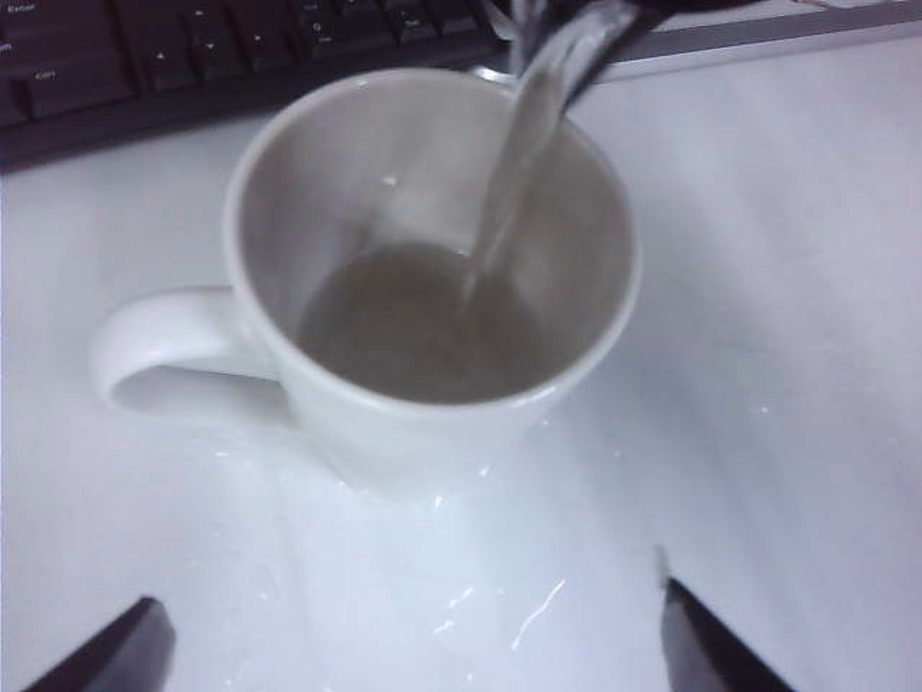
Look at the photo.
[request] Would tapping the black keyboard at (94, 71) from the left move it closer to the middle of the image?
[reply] yes
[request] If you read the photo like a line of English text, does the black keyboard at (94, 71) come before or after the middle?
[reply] before
